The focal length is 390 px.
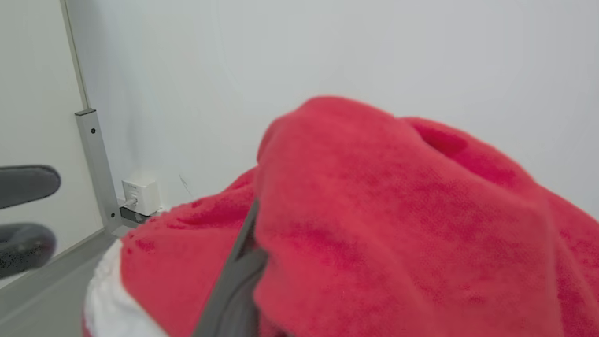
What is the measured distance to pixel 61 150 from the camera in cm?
63.8

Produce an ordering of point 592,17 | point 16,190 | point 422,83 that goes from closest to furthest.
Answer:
point 16,190 < point 592,17 < point 422,83

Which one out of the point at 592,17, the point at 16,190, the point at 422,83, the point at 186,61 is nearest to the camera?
the point at 16,190

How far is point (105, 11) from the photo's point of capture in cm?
70.6

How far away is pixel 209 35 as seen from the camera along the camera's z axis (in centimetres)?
62.4

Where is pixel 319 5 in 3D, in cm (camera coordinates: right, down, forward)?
(2.6, -22.2, 52.5)

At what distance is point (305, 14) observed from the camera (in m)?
0.539

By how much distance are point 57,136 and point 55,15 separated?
19.2cm

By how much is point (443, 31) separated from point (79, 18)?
2.194 ft

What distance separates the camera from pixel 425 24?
47.3cm

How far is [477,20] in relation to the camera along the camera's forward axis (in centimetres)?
44.6

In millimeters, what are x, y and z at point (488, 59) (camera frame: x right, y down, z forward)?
(221, -128, 455)

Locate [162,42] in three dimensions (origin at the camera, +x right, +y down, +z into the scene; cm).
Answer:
(-24.2, -22.1, 67.3)

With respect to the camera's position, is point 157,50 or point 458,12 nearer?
point 458,12

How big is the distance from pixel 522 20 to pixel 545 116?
0.113 metres

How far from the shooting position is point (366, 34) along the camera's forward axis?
50.9cm

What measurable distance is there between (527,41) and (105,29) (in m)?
0.700

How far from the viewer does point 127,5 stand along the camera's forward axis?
67.8cm

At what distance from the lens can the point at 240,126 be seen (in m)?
0.653

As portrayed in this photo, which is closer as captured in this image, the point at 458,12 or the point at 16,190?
the point at 16,190

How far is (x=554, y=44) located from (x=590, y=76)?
52 mm

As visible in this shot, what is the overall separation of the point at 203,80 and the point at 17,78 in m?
0.274
